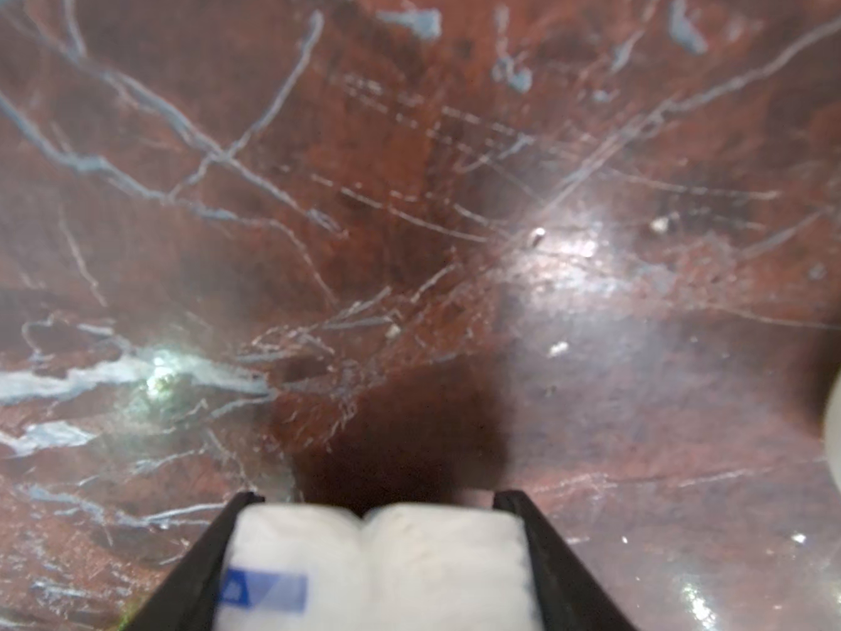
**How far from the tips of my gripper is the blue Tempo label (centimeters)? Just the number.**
3.0

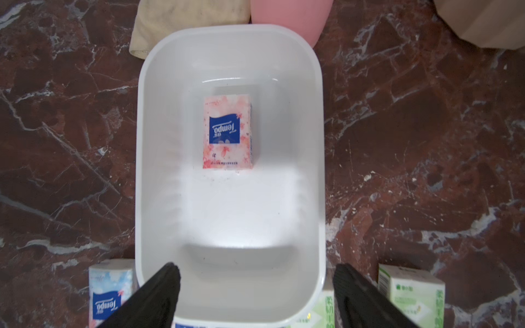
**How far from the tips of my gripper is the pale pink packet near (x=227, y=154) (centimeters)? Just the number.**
11.9

